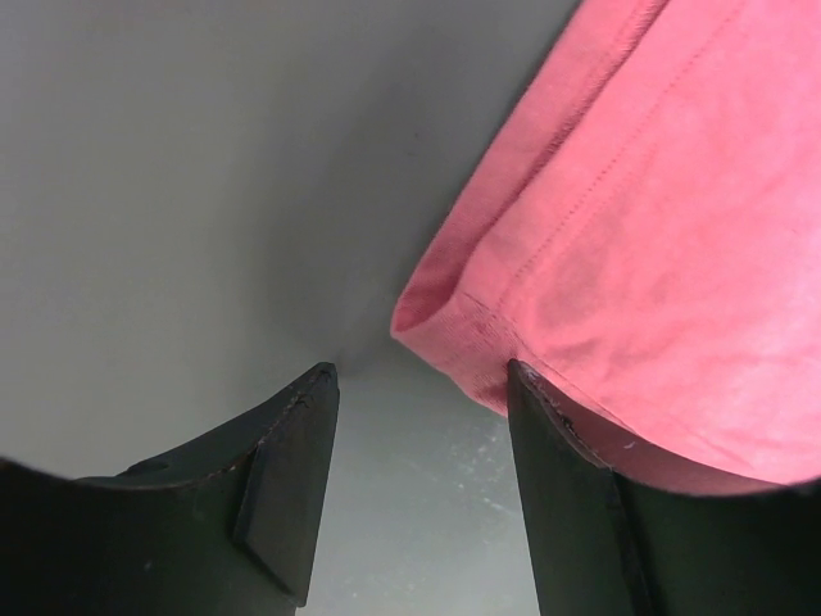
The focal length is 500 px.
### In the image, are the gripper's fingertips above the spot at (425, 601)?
Yes

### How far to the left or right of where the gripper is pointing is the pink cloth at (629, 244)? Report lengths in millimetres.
Right by 60 mm

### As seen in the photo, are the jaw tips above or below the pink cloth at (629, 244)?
Below

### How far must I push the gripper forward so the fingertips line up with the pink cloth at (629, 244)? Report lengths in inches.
1.1 in

